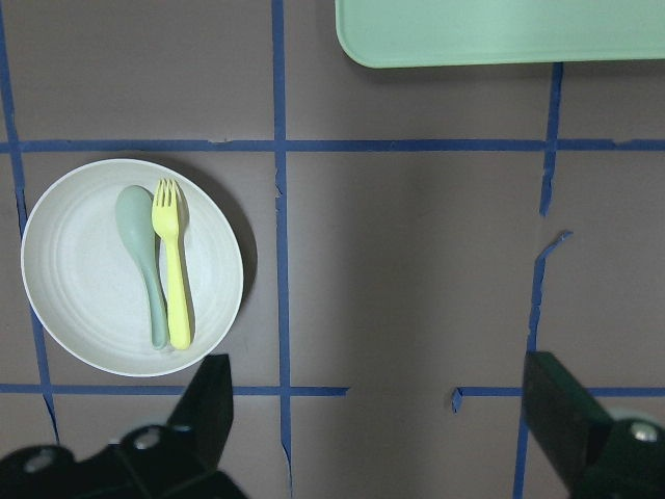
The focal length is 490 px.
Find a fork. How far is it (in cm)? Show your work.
Pixel: (164, 203)
Edges: (162, 179), (177, 348)
Span in pixels = sqrt((177 - 162)^2 + (348 - 179)^2) = 170 px
Physical span ≈ 15.6 cm
Depth = focal length * physical span / span in pixels = 490 * 15.6 / 170 = 45.0 cm
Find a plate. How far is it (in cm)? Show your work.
Pixel: (81, 278)
Edges: (22, 267), (241, 267)
Span in pixels = 241 - 22 = 219 px
Physical span ≈ 19.2 cm
Depth = focal length * physical span / span in pixels = 490 * 19.2 / 219 = 43.0 cm
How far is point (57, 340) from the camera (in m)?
0.441
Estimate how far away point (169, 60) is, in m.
0.415
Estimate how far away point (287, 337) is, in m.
0.471
